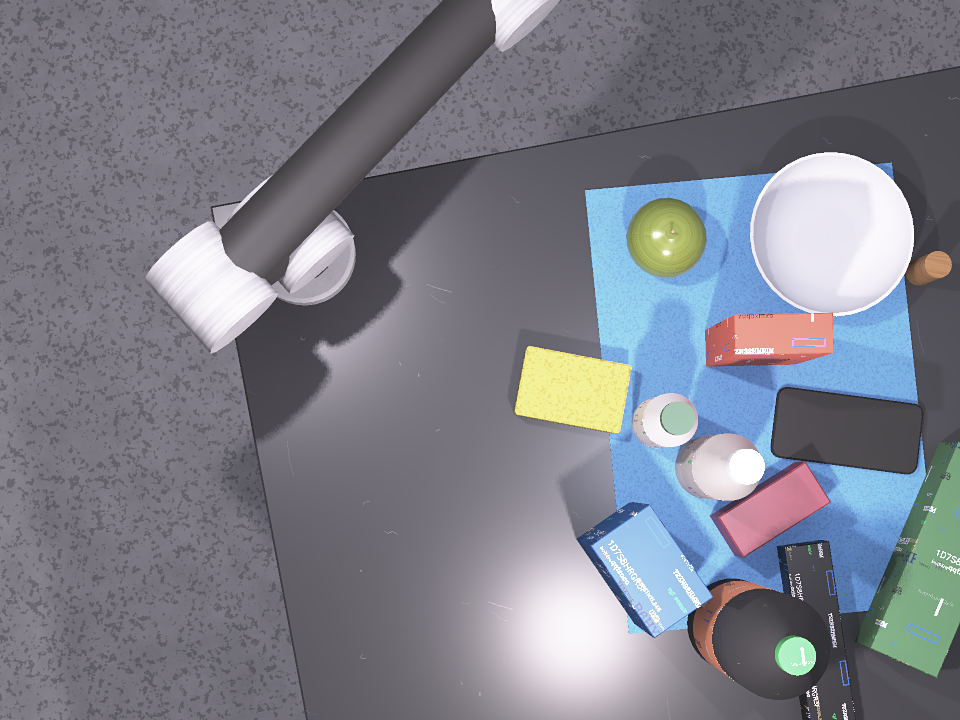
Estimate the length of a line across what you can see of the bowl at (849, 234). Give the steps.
True size ≈ 15.6 cm
Endpoints: (750, 234), (913, 234)
Size in the image = 913 − 750 = 163 px
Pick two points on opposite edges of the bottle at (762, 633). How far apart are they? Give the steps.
True size ≈ 8.4 cm
Endpoints: (732, 679), (788, 595)
Size in the image = √((788 − 732)² + (679 − 595)²) = 101 px
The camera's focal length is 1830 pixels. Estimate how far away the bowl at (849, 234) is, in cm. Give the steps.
Distance = focal length × true size ÷ size in the image = 1830 × 15.6 ÷ 163 = 175.1 cm
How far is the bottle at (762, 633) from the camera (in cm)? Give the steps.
Distance = focal length × true size ÷ size in the image = 1830 × 8.4 ÷ 101 = 152.2 cm
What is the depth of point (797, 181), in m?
1.77
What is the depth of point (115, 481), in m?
2.38
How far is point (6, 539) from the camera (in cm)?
237.3
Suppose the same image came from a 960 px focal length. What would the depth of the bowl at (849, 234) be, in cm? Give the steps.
Distance = focal length × true size ÷ size in the image = 960 × 15.6 ÷ 163 = 91.9 cm
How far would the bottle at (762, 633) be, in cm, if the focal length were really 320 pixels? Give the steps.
Distance = focal length × true size ÷ size in the image = 320 × 8.4 ÷ 101 = 26.6 cm
